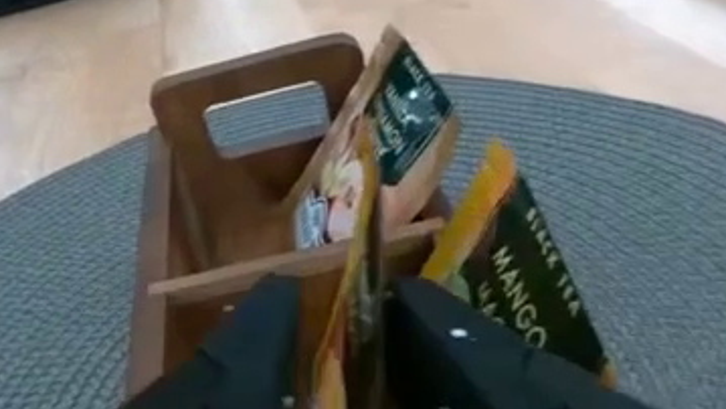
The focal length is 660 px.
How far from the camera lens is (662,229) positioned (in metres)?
0.218

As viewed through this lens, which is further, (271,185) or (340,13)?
(340,13)

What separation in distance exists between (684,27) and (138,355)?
29.3cm

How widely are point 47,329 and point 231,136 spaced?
9.1 cm

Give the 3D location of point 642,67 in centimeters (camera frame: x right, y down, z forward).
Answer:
(11.9, -5.9, 30.0)

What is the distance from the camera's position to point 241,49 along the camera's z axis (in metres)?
0.382

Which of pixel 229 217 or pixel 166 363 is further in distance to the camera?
pixel 229 217

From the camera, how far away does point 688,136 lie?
0.253 m

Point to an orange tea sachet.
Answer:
(365, 288)

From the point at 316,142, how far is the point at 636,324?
4.28 inches

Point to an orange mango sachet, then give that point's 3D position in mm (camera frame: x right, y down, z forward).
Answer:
(530,286), at (29, 14, 122)

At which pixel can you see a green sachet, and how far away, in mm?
(399,114), 169 mm

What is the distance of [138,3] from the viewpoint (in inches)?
19.07

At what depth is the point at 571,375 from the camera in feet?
0.241

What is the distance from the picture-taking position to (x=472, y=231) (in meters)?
0.127

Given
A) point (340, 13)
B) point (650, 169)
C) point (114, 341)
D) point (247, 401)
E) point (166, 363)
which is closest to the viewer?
point (247, 401)

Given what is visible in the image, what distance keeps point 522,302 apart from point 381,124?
0.225ft

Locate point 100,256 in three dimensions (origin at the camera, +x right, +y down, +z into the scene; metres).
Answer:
(-0.101, 0.020, 0.243)

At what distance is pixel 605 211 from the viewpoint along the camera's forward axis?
0.227 m

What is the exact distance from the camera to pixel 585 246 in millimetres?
216
